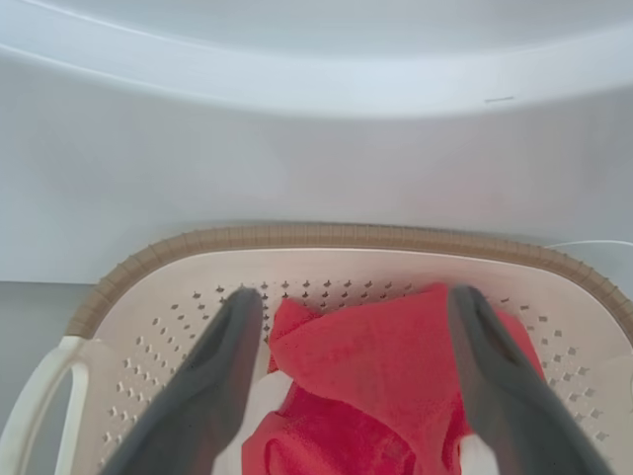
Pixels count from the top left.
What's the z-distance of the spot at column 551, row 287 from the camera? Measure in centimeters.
25.0 centimeters.
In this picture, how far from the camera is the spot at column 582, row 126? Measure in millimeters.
212 millimeters.
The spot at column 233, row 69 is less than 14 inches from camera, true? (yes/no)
Yes.
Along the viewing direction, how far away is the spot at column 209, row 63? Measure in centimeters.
19.6 centimeters.
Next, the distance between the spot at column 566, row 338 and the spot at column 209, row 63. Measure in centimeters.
22.3 centimeters.
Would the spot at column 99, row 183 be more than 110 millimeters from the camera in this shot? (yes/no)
Yes.
